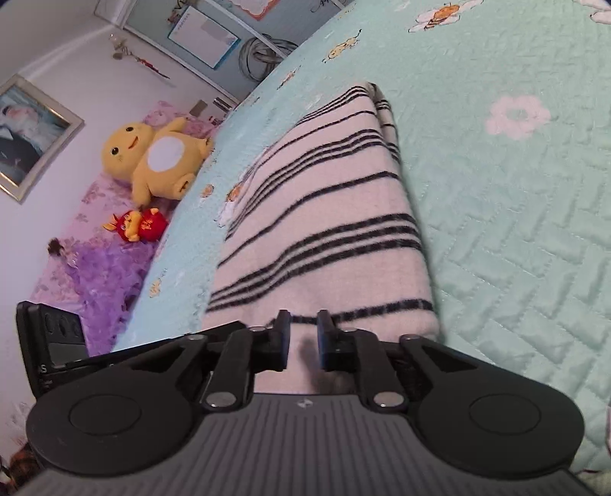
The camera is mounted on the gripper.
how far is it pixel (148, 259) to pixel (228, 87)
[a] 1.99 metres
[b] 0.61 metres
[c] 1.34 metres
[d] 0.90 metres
a
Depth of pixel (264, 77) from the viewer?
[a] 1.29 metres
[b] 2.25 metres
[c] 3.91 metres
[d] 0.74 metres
b
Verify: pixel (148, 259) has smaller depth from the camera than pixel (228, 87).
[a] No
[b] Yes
b
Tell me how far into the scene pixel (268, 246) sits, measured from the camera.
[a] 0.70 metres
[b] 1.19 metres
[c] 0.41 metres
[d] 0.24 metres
d
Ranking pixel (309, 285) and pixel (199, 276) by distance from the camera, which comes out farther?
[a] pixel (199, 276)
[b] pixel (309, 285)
a
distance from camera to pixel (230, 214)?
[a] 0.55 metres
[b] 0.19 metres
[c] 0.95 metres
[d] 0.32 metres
a
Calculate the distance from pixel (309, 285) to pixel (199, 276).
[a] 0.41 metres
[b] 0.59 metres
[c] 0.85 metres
a
